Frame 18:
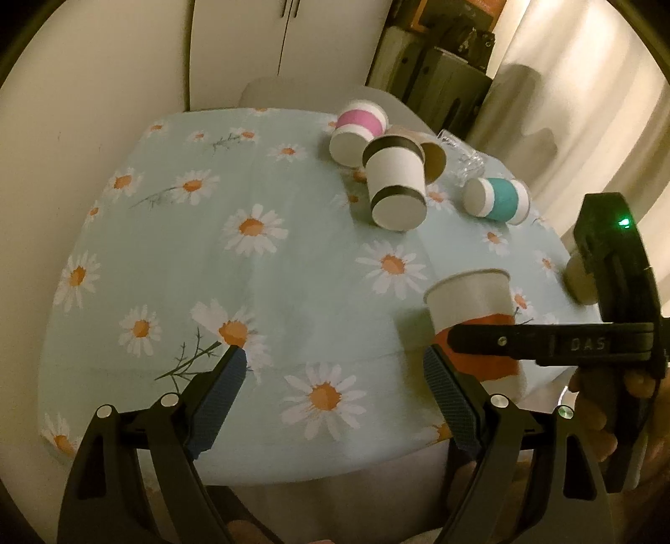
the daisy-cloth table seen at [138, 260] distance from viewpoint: 17.3 centimetres
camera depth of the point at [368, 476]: 16.5 centimetres
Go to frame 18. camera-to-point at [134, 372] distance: 12.9 centimetres
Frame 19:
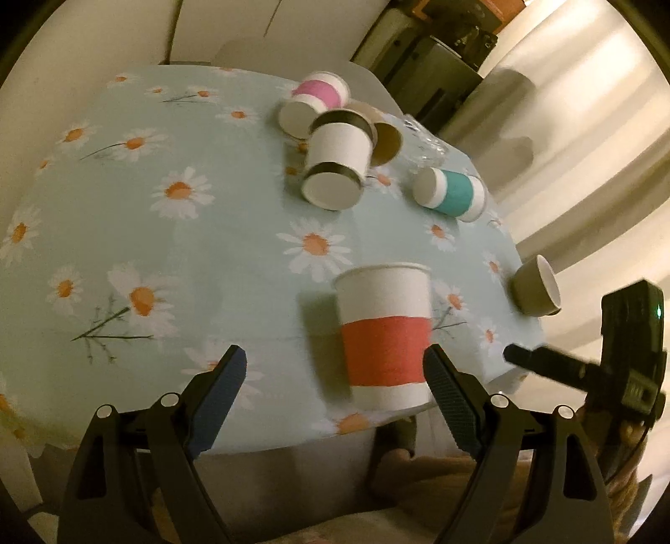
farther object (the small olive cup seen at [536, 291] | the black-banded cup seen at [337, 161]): The small olive cup
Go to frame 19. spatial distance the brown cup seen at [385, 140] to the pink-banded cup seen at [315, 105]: 9.6 centimetres
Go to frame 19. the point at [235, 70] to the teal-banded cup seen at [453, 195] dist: 39.5 centimetres
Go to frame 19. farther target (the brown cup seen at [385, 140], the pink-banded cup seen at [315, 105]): The brown cup
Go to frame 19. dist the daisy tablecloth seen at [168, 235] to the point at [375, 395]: 18.5 centimetres
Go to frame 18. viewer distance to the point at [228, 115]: 33.6 centimetres
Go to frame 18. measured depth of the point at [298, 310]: 18.6 centimetres
